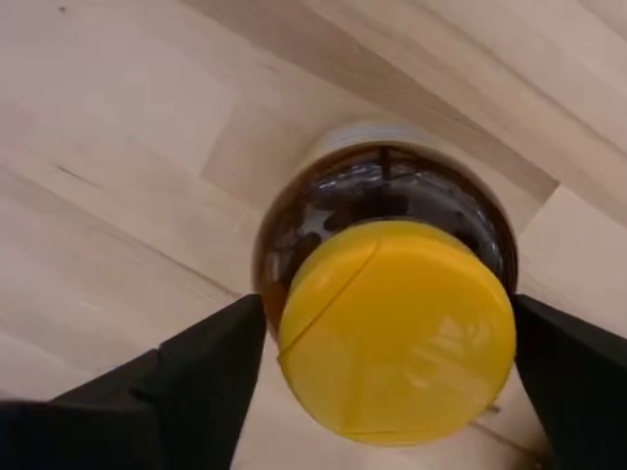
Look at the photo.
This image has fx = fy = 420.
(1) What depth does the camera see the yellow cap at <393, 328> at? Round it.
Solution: 8 cm.
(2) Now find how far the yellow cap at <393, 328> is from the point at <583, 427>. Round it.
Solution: 4 cm.
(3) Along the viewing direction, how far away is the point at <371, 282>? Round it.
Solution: 8 cm.
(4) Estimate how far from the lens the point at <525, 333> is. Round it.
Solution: 9 cm.
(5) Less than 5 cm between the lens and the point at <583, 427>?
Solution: No.
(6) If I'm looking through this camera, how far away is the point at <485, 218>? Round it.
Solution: 10 cm.
